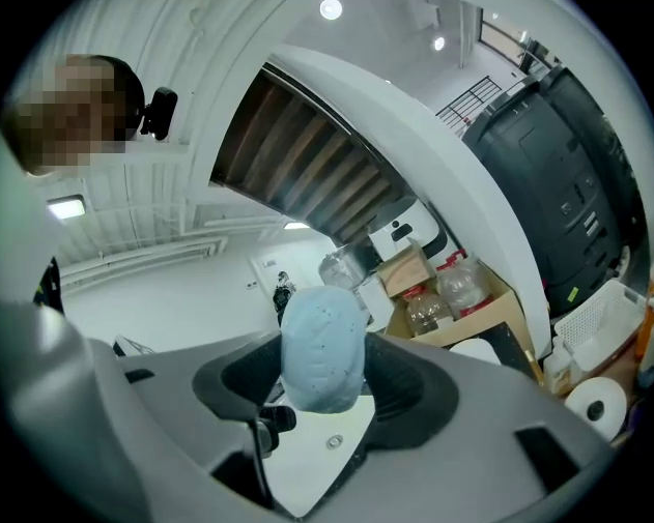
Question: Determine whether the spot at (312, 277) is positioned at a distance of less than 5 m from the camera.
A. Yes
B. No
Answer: A. Yes

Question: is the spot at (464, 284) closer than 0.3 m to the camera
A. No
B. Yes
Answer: A. No

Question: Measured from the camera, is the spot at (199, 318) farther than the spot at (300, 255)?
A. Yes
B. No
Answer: B. No

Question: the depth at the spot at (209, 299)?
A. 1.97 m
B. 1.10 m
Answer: A. 1.97 m

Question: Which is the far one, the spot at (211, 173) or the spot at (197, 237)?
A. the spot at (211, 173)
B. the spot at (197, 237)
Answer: B. the spot at (197, 237)

